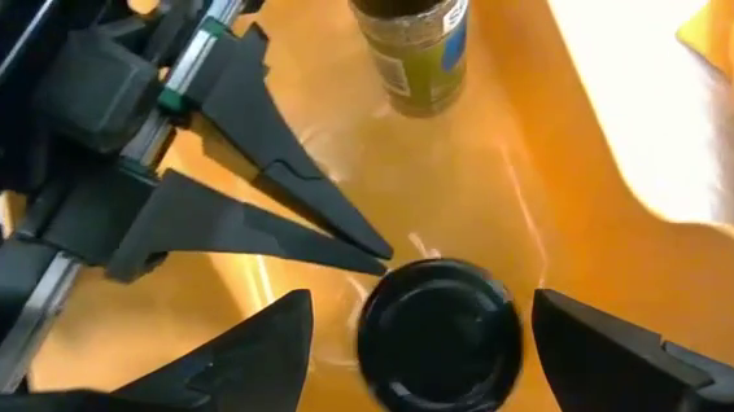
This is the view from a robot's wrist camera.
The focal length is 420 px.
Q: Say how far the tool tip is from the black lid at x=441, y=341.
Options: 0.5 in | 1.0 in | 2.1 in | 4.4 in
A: 0.5 in
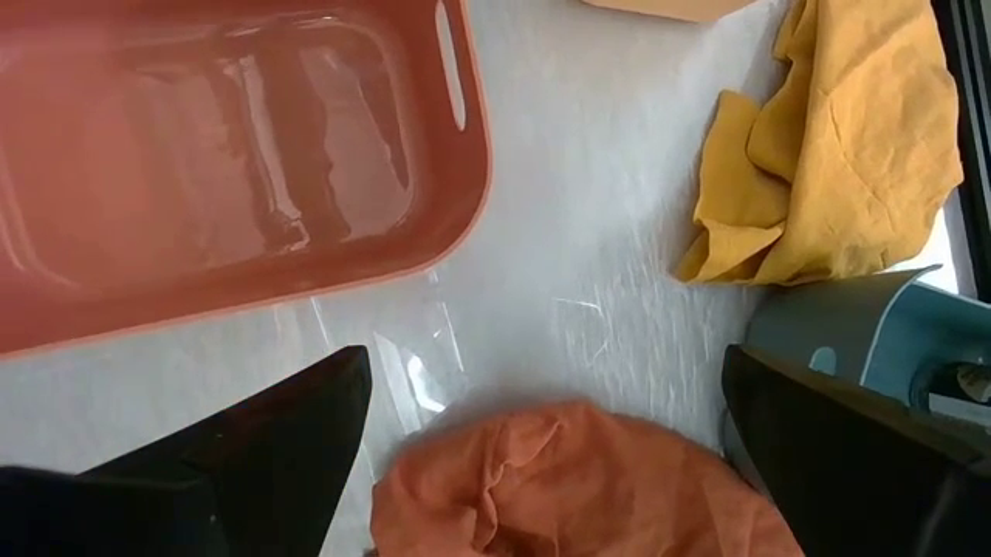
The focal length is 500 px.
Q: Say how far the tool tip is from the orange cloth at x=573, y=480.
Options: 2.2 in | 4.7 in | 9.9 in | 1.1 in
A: 9.9 in
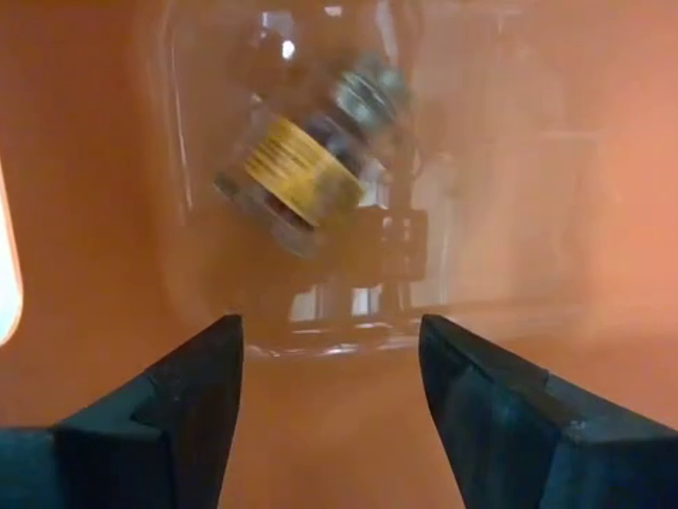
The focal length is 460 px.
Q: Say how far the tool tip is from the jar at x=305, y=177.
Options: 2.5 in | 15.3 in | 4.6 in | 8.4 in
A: 2.5 in
